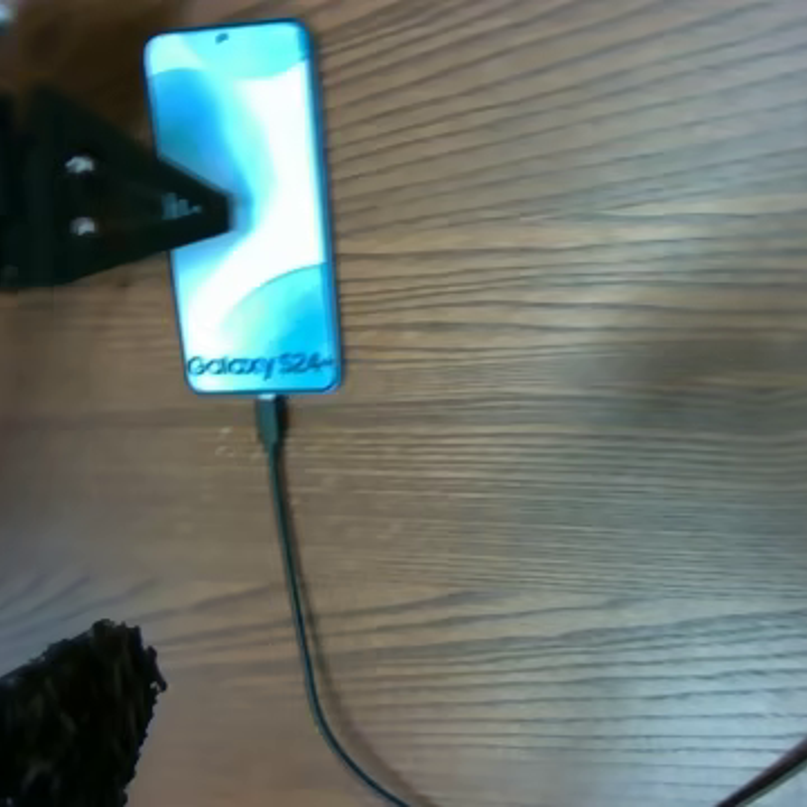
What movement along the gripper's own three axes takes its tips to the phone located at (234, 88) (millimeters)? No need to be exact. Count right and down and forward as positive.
-120, -64, 261
